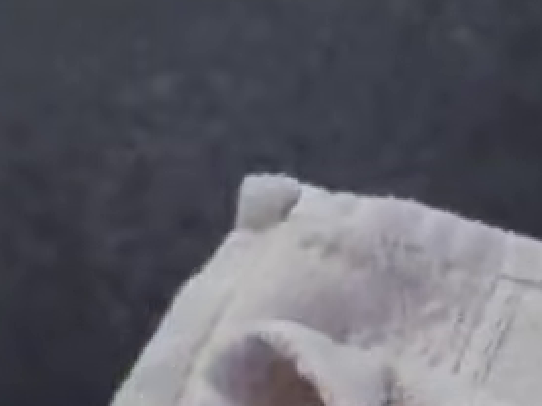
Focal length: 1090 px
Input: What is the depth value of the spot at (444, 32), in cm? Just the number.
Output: 31.0
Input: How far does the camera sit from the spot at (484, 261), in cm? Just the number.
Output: 24.4
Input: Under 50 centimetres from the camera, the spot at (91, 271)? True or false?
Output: true
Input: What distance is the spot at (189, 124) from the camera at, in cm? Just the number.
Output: 32.2
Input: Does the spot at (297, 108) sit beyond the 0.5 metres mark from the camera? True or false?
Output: false
